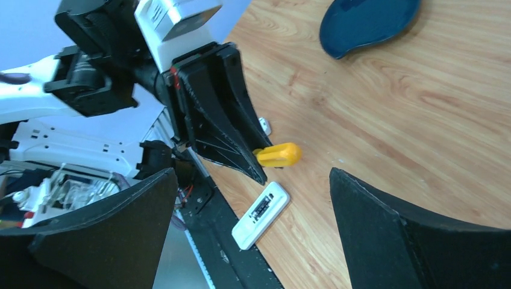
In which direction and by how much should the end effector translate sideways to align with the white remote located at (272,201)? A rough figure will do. I'd say 4 centimeters to the right.
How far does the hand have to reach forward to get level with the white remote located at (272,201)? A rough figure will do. 13 centimeters or so.
